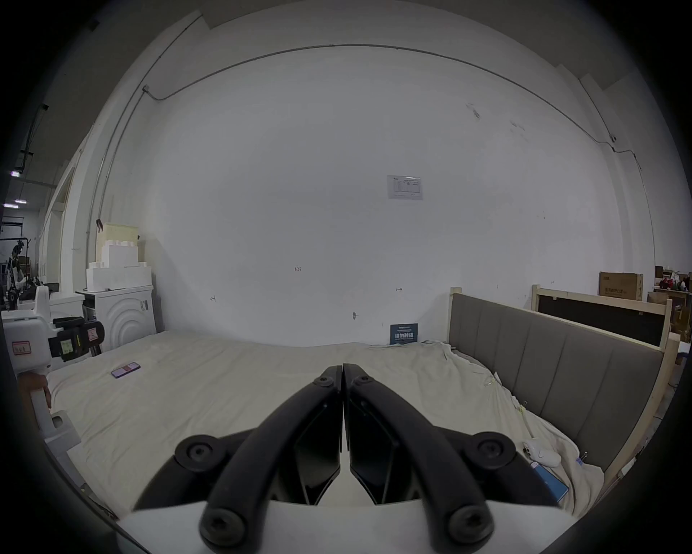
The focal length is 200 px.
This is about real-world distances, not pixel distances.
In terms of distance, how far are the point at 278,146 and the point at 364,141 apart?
589mm

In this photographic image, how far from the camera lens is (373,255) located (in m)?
1.209

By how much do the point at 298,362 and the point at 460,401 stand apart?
72.8 centimetres

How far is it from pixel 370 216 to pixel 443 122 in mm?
1006

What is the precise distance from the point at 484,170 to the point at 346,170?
1026 millimetres

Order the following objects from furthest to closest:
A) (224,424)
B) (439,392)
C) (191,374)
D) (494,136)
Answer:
(494,136), (191,374), (439,392), (224,424)

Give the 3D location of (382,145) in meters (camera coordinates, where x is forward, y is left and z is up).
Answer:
(1.171, -0.243, 0.882)

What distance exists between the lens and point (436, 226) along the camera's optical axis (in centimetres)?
119.3

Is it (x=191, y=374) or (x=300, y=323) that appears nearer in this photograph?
(x=191, y=374)

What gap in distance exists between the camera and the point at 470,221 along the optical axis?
1.185 m

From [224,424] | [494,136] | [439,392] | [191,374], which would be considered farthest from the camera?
[494,136]

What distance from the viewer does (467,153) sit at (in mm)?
1159

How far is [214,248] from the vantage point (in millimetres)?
1224

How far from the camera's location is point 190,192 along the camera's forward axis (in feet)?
3.950

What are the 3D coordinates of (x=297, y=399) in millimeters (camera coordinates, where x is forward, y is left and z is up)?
(71, 19, -48)

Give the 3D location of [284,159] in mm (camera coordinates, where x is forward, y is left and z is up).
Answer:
(1184, 414, 786)

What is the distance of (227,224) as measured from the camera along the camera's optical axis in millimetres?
1213

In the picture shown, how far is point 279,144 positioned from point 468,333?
1.629m

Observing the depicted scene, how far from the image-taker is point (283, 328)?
1.233m

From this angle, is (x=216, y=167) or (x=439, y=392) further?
(x=216, y=167)

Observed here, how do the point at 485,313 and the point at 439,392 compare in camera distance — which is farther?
the point at 485,313

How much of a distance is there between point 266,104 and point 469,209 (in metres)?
1.724

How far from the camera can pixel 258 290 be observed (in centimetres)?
122.9
